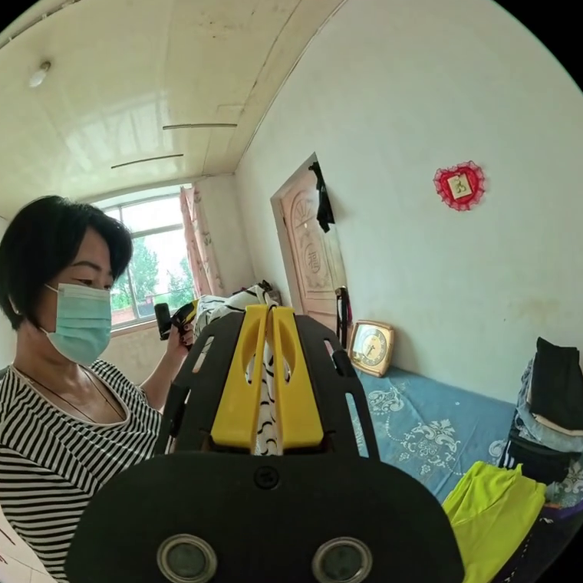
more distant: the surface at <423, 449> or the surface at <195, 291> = The surface at <195, 291>.
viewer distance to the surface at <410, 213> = 4.0 ft.
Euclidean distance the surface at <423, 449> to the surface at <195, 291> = 12.3 ft.
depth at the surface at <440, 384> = 3.7 ft.
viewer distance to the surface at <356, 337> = 5.8 ft.
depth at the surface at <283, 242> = 9.6 ft.
